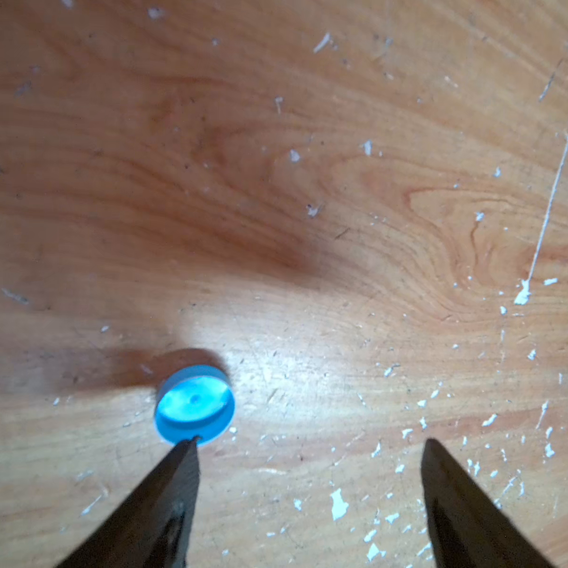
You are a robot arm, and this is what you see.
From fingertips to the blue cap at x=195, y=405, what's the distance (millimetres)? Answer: 43 millimetres away.
